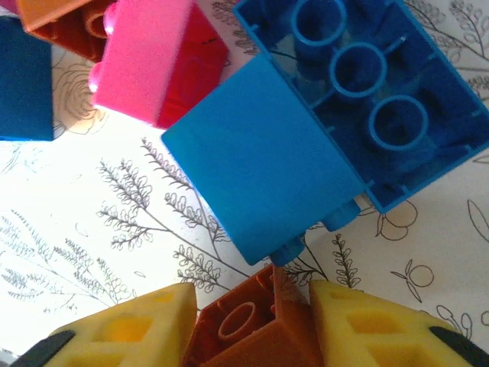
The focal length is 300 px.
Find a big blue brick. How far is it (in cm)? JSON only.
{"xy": [305, 146], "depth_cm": 6.5}
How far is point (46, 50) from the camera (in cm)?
11.2
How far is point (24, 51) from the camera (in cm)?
10.3
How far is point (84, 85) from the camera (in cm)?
11.1
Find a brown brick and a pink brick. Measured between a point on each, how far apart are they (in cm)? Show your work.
Brown brick: at (241, 310), depth ≈ 8.8 cm
Pink brick: at (160, 64), depth ≈ 7.1 cm
Offset across the image ≈ 6.8 cm
Depth offset = 8.8 - 7.1 = 1.7 cm
Straight-line distance = sqrt(offset across the image^2 + depth offset^2) = sqrt(6.8^2 + 1.7^2) = 7.0 cm
